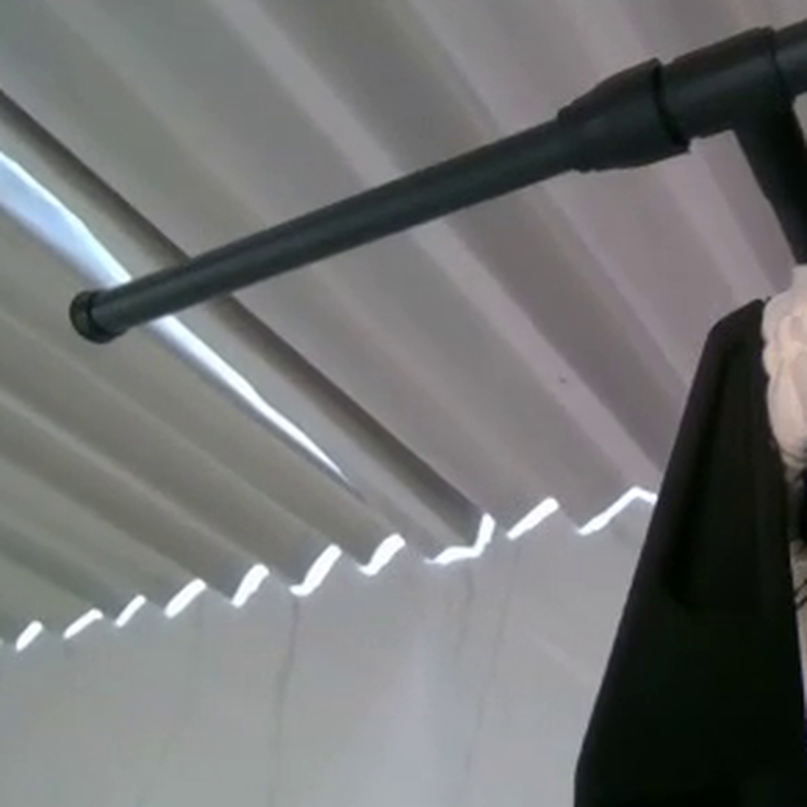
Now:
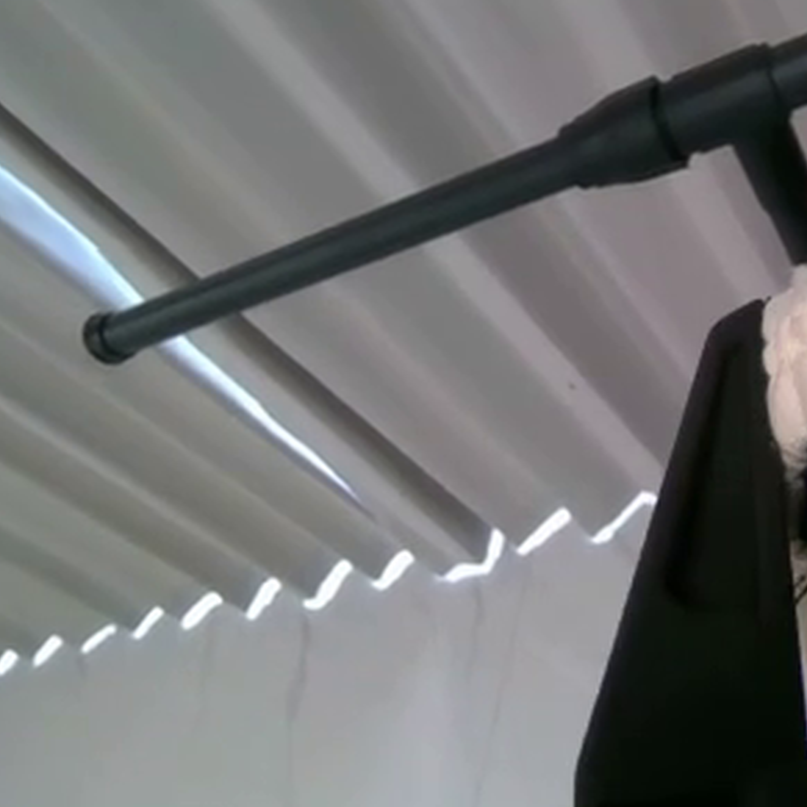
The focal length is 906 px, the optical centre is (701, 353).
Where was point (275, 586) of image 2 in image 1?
[262, 572]
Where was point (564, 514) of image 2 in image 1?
[552, 502]
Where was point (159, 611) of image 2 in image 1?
[142, 597]
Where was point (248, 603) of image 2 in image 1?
[234, 589]
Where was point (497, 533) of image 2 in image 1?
[488, 517]
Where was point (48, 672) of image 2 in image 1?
[31, 657]
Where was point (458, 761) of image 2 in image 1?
[445, 750]
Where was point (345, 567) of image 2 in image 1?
[333, 552]
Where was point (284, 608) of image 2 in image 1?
[271, 595]
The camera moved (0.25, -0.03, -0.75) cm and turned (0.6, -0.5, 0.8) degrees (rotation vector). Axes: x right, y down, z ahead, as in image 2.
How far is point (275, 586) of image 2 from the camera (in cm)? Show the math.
Same point in image 1: (262, 572)
Lens distortion: small
Without the rotation = (262, 572) rotated by (-0.6, 0.5, -0.8) degrees = (274, 587)
Disparity in x = 274 - 275 = -1 px, too small to triangulate
Estimated depth ≈ 191.1 cm
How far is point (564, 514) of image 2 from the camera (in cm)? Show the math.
Same point in image 1: (552, 502)
Lens distortion: small
Without the rotation = (552, 502) rotated by (-0.6, 0.5, -0.8) degrees = (562, 514)
Disparity in x = 562 - 564 = -2 px, too small to triangulate
Estimated depth ≈ 162.3 cm
